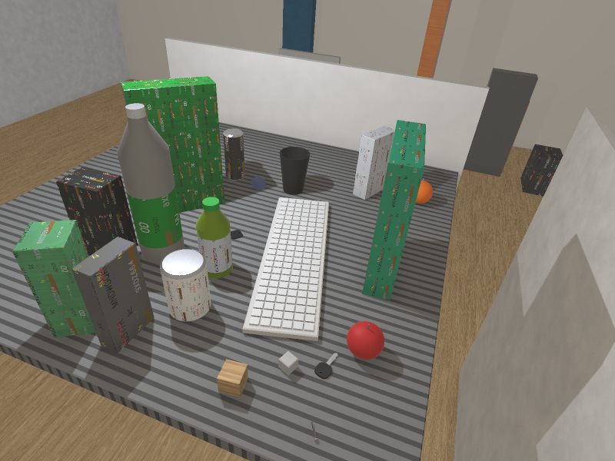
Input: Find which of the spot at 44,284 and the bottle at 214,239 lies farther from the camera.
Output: the bottle at 214,239
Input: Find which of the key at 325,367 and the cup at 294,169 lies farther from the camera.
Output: the cup
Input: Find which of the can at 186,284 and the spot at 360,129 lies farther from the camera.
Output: the spot at 360,129
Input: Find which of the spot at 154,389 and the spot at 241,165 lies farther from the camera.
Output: the spot at 241,165
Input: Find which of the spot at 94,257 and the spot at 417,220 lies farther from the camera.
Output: the spot at 417,220
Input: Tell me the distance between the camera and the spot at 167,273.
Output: roughly 25.1 inches
